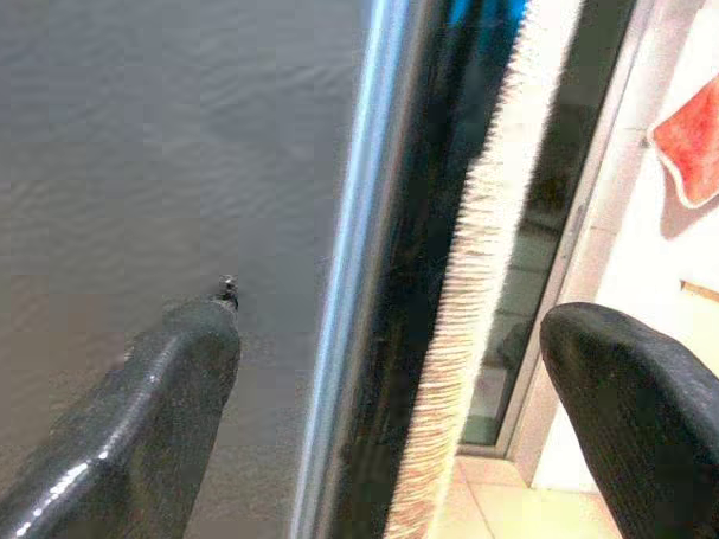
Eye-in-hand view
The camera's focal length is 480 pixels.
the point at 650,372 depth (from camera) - 2.7 inches
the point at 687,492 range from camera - 2.3 inches
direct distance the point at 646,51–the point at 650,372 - 42.7 inches
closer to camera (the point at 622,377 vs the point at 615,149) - the point at 622,377
